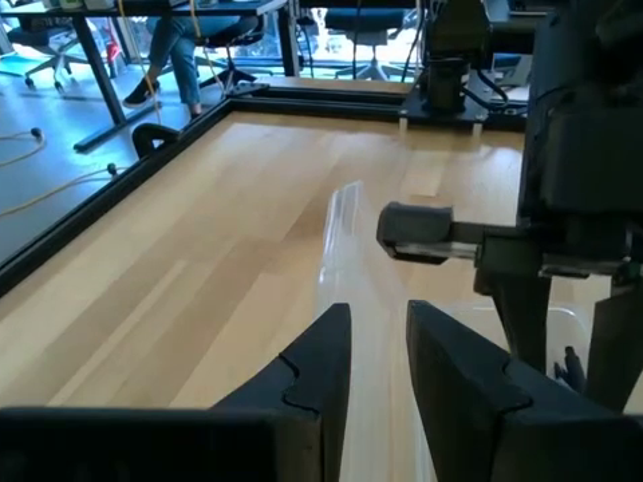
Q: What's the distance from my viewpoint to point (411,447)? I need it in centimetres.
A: 28.8 centimetres.
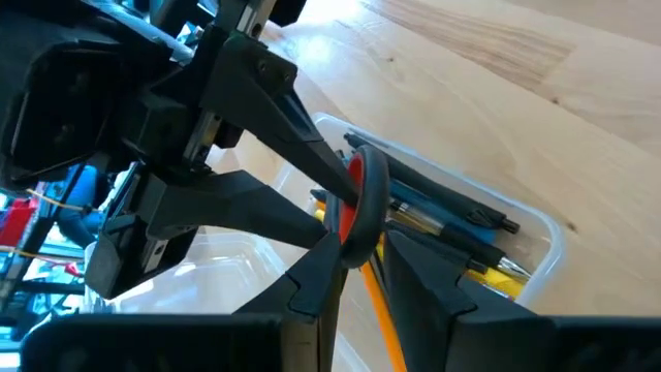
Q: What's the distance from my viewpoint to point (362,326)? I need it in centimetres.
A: 24.1 centimetres.
